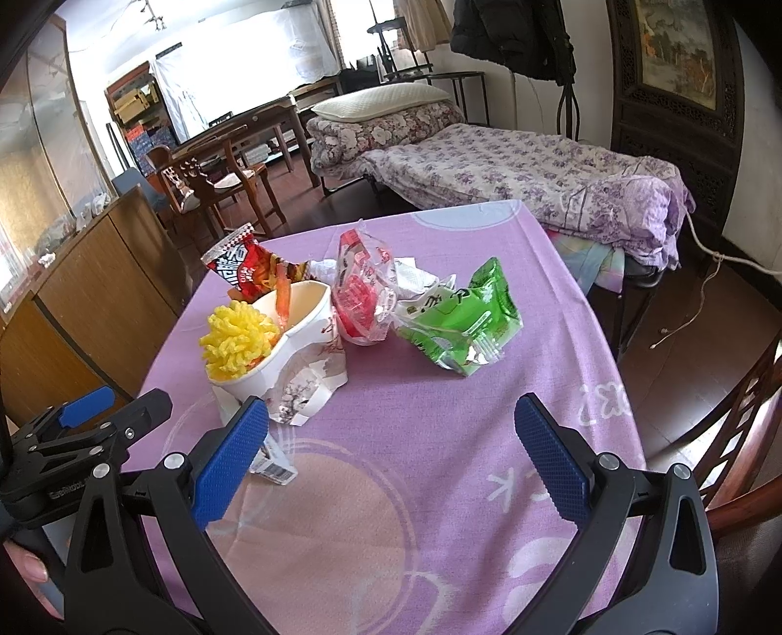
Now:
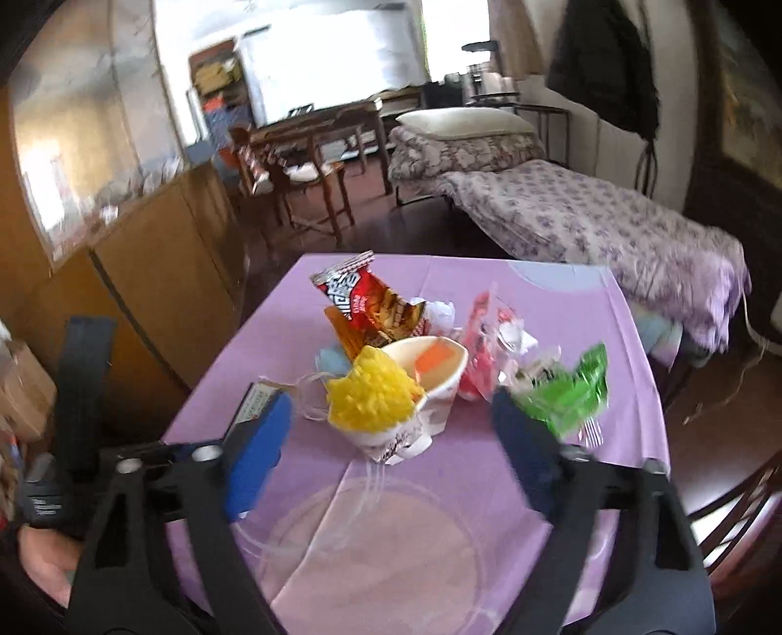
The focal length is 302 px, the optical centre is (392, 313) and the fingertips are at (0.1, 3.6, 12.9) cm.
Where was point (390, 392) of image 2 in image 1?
[236, 333]
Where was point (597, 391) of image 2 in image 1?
[504, 310]
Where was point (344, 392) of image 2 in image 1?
[207, 343]
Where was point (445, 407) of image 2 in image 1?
[336, 355]
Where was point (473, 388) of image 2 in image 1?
[356, 329]
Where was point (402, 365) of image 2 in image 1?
[267, 312]
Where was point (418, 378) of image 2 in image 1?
[281, 322]
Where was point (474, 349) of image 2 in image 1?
[356, 291]
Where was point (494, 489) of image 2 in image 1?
[410, 434]
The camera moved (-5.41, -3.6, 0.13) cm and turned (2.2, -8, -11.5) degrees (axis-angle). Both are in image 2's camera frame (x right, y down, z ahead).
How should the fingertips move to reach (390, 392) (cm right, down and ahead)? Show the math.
Same point in image 1: (236, 333)
Lens distortion: too large to triangulate
Depth ≈ 13.8 cm
Right of the camera = (x − centre x) × depth ÷ focal length = (390 − 392) × 13.8 ÷ 302 = -0.1 cm
Down from the camera = (y − centre y) × depth ÷ focal length = (392 − 313) × 13.8 ÷ 302 = 3.6 cm
Offset = (right, down, depth) − fingertips = (-0.1, 3.6, 13.8) − (0.1, 3.6, 12.9) = (-0.2, 0.0, 0.9) cm
If I closed now, would that point be between the fingertips? maybe
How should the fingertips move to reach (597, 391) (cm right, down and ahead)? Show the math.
Same point in image 1: (504, 310)
Lens distortion: too large to triangulate
Depth ≈ 18.6 cm
Right of the camera ≈ 15.7 cm
Down from the camera ≈ 5.9 cm
Offset = (right, down, depth) − fingertips = (15.7, 5.9, 18.6) − (0.1, 3.6, 12.9) = (15.6, 2.3, 5.7) cm
If I closed now, would that point be between the fingertips? no
